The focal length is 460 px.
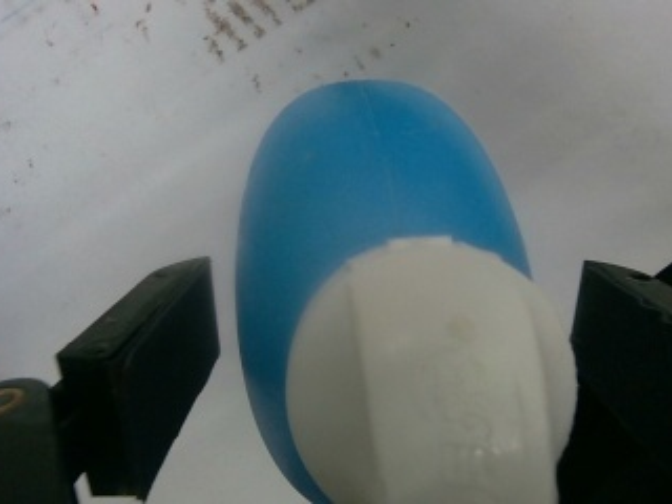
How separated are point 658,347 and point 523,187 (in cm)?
18.2

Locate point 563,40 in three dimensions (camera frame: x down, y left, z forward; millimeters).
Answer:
(-114, -123, 241)

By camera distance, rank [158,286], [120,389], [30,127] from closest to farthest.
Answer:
[120,389], [158,286], [30,127]

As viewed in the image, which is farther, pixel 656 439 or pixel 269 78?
pixel 269 78

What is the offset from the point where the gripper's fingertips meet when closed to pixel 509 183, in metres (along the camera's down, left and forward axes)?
(-0.044, -0.080, 0.129)

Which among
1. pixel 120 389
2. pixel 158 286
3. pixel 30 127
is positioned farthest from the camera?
pixel 30 127

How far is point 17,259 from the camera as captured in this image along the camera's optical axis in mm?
231

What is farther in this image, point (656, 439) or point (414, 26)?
point (414, 26)

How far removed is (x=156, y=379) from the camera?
76mm

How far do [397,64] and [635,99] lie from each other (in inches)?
5.24

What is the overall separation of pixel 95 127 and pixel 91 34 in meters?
0.046

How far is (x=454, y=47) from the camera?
238 millimetres

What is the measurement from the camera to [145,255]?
234 mm

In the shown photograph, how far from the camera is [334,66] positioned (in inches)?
9.28

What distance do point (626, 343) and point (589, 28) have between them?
0.227m

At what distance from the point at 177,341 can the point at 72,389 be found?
22 mm

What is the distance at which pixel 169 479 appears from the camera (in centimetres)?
23.6

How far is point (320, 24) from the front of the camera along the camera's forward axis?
23.5 cm

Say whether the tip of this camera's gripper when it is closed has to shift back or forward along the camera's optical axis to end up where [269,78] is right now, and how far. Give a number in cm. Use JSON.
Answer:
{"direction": "forward", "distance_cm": 12.1}

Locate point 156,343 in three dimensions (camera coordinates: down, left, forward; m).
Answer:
(0.015, 0.030, 0.076)

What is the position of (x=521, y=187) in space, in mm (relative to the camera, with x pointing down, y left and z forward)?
(-35, -100, 242)

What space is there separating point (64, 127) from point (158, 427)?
0.208 meters

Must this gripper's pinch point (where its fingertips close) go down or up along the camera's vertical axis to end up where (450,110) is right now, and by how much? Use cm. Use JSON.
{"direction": "up", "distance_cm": 8.2}

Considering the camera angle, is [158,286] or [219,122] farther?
[219,122]

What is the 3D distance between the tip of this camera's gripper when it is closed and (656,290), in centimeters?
5.6

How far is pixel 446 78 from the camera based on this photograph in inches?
9.39

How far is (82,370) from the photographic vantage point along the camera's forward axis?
0.064m
